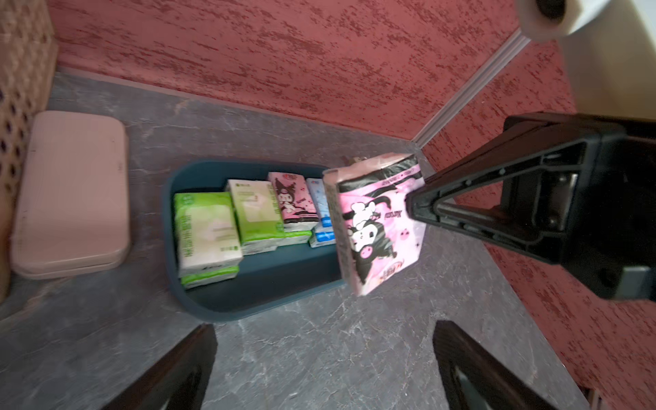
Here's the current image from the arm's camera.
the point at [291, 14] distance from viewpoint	37.6 centimetres
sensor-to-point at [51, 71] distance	28.1 centimetres
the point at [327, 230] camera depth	32.3 centimetres
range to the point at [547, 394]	43.6 centimetres
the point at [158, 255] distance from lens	24.1 centimetres
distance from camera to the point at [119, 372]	18.5 centimetres
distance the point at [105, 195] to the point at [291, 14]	35.7 centimetres
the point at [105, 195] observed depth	21.9 centimetres
